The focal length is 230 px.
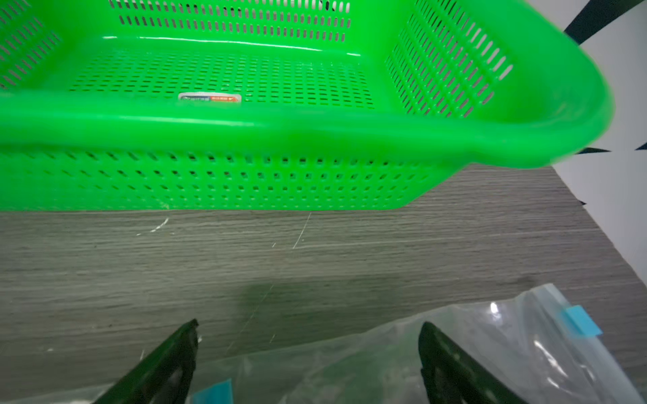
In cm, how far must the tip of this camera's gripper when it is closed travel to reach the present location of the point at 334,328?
3.0

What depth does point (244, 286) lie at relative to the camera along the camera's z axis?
0.415 feet

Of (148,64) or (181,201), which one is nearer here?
(181,201)

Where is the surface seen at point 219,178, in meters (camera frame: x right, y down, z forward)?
(-0.047, -0.012, 0.117)

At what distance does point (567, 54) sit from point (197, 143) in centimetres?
15.8

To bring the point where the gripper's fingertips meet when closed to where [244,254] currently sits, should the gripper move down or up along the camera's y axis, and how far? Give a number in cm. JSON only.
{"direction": "up", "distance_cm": 2.2}

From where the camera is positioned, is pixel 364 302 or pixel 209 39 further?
pixel 209 39

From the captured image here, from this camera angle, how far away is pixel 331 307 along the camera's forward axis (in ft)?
0.411

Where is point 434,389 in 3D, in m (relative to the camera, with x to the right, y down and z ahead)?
(0.045, 0.064, 0.083)

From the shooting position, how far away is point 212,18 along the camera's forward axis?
225 millimetres

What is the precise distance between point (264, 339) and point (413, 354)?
77 mm

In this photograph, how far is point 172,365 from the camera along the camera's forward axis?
65 millimetres

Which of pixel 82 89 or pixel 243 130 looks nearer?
pixel 243 130

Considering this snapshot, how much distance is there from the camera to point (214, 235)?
141mm

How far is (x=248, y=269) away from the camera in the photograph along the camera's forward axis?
0.132 m

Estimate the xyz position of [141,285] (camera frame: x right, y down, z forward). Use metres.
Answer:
(-0.092, 0.041, 0.123)

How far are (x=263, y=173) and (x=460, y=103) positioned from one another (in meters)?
0.136

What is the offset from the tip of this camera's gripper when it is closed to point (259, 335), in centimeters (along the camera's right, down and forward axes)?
(-2.7, 1.2, 2.0)

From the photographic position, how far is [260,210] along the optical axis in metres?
0.154

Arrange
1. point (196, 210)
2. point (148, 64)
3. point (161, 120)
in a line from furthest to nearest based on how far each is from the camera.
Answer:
1. point (148, 64)
2. point (196, 210)
3. point (161, 120)

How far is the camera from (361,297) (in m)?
0.129

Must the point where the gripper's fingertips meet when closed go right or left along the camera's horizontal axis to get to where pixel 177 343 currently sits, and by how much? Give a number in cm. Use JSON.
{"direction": "left", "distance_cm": 4.2}

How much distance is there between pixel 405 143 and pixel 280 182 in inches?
2.63

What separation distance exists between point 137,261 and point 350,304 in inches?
4.85

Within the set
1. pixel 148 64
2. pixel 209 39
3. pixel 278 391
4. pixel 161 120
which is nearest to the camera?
pixel 161 120

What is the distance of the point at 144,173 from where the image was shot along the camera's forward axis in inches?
4.33

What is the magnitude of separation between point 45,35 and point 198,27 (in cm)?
12.2
